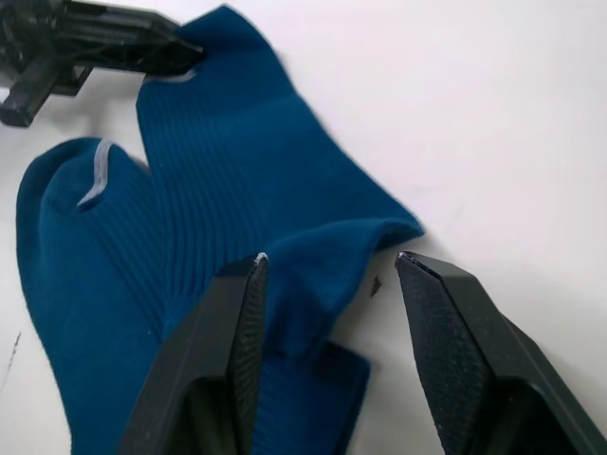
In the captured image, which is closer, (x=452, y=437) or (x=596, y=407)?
(x=452, y=437)

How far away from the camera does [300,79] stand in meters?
0.186

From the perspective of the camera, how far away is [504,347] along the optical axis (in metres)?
0.061

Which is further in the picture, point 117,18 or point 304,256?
point 117,18

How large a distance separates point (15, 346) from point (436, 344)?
0.165 meters

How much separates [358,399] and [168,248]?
0.088 m

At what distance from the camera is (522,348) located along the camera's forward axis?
0.061 m

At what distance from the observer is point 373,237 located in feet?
0.350

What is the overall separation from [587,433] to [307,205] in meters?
0.098

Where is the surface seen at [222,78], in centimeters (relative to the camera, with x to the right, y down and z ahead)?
(-4.1, -7.9, 19.3)

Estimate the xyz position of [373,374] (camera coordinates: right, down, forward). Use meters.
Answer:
(0.021, 0.043, 0.107)

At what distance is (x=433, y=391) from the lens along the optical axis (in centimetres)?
7.7

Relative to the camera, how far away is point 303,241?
115mm

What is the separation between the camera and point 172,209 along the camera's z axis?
0.155m

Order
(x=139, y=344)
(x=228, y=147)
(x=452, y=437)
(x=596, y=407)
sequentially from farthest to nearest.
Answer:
(x=228, y=147), (x=139, y=344), (x=596, y=407), (x=452, y=437)

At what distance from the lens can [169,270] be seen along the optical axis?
13.6 centimetres

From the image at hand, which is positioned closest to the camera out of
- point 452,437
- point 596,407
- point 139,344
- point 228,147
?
point 452,437

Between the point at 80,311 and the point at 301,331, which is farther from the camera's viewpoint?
the point at 80,311

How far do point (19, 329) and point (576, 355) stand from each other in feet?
0.663

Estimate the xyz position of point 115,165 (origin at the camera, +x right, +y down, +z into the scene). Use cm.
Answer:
(-9.0, -3.0, 17.7)

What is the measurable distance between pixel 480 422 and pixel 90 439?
0.116m

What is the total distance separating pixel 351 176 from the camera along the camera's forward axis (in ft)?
0.472

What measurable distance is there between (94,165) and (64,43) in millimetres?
70
